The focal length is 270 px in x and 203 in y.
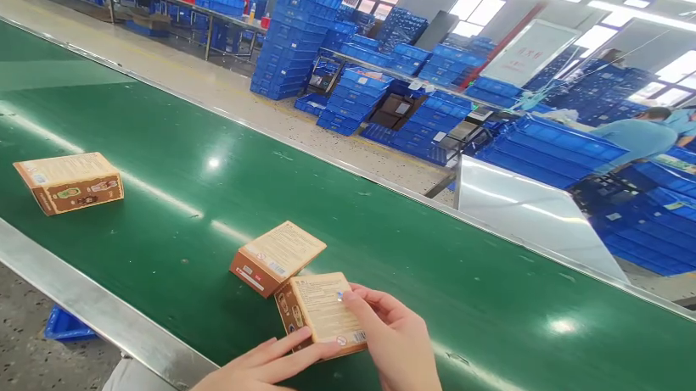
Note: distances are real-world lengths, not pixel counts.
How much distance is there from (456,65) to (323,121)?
1.864m

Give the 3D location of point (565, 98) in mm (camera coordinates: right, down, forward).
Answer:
(6071, -3754, 10195)

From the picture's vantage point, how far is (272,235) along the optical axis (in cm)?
33.9

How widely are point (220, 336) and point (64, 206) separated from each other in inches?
12.37

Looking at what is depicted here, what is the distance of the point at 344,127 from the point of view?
292.2 centimetres

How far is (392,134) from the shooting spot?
10.947ft

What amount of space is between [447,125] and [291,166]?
114.00 inches

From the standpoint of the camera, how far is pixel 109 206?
12.99 inches

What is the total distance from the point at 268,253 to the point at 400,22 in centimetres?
899.2

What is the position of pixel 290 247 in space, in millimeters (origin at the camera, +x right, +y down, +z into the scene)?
(-73, 88, 334)

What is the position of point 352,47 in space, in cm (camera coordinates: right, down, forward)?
(1.5, -217.2, 319.3)

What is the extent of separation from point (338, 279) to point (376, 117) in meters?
3.692

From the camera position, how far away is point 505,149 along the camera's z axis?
8.699ft

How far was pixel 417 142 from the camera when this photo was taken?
3225mm

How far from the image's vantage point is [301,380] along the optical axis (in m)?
0.254

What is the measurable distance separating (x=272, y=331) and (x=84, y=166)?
1.273ft

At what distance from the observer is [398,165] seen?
111.21 inches

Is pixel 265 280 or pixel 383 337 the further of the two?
pixel 265 280

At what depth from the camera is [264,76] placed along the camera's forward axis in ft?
9.366
